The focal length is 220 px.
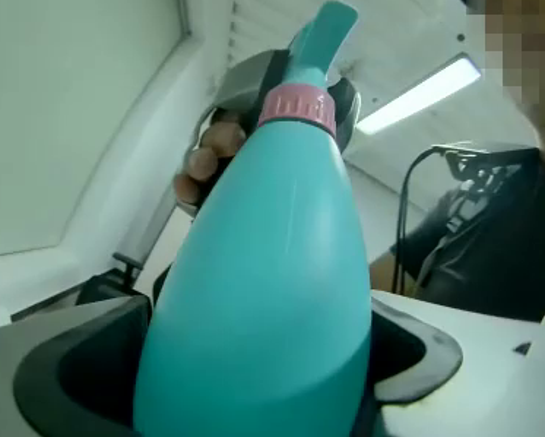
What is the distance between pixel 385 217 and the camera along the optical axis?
333.8cm

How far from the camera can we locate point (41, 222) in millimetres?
1001

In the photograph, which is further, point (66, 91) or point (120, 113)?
point (120, 113)

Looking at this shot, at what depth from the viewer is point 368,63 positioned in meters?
1.564

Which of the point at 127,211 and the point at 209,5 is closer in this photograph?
the point at 209,5

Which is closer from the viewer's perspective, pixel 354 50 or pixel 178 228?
pixel 354 50

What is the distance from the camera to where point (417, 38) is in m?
1.140

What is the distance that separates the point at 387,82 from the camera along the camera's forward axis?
167.1 centimetres

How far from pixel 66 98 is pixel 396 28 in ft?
7.121

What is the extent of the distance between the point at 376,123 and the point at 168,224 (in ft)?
7.007

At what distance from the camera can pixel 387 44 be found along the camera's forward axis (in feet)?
4.270

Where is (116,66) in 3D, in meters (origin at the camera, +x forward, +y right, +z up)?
(0.988, -0.985, 0.955)

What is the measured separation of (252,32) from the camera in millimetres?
1667

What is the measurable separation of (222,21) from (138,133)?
128.5 cm

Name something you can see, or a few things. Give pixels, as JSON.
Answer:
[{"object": "pink collar", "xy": [295, 107]}]

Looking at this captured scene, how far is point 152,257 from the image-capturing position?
6.535ft

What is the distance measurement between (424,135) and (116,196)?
3014 mm

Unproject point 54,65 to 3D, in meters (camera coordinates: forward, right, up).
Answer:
(0.576, -1.003, 0.689)
